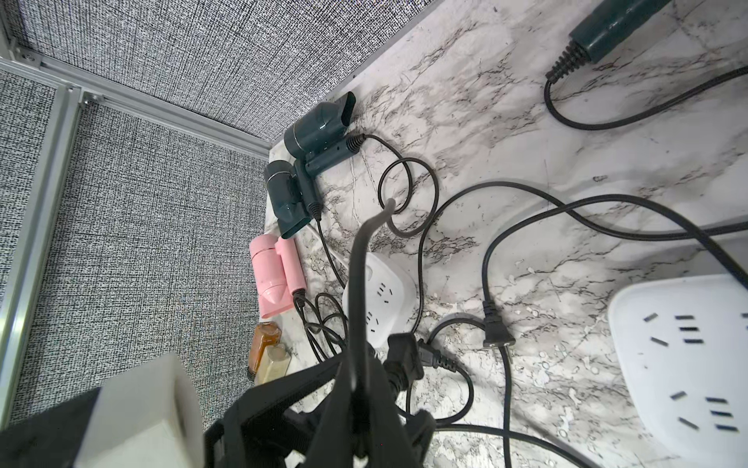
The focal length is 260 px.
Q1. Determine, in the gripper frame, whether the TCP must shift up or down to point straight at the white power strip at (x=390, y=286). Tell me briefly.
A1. You'd move down.

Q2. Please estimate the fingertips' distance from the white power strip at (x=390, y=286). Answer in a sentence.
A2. Right now, the white power strip at (x=390, y=286) is 9.5 in from the gripper tips.

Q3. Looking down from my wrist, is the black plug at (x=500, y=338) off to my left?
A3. No.

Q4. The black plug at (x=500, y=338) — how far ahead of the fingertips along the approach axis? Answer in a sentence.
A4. For the fingertips to be even with the black plug at (x=500, y=338), the arm must advance 4.5 in.

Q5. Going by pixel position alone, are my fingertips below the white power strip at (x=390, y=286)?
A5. Yes.

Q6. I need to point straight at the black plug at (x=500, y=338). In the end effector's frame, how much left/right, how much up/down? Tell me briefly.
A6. It's 5.0 in right and 4.3 in down.

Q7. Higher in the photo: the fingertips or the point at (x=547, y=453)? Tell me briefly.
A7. In the photo, the fingertips appear higher than the point at (x=547, y=453).

